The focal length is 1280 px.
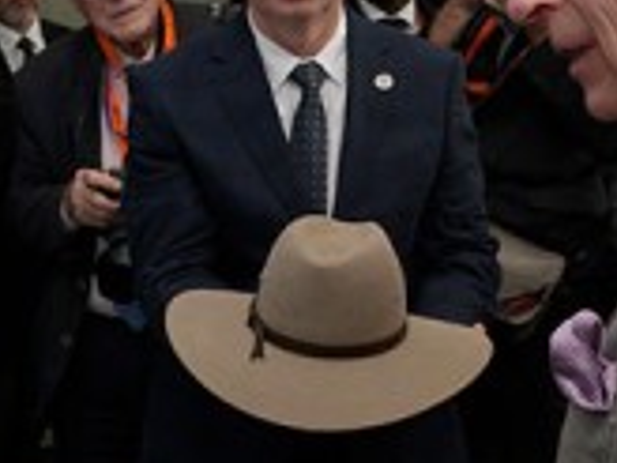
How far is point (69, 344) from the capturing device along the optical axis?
2392 mm

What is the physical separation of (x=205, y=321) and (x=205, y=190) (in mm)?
257

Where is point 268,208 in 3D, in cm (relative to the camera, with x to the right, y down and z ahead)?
(-6, -3, 187)

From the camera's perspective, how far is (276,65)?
6.39 ft

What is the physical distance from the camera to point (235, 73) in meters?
1.92

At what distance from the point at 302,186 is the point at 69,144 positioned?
700mm

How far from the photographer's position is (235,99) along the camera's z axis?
1901 mm

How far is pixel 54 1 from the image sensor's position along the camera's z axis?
6.98m

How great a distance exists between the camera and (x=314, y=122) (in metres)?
1.95

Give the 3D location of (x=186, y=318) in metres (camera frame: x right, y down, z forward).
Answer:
(-0.17, 0.11, 1.72)

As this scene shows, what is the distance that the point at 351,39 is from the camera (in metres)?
1.99

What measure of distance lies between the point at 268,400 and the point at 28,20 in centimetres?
270

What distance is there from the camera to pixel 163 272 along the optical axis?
1.88 meters

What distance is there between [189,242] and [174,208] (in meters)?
0.05

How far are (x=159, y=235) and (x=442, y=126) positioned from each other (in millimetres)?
460

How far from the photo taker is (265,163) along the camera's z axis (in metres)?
1.89

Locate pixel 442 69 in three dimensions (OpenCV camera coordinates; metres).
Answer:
(0.21, -0.25, 1.99)
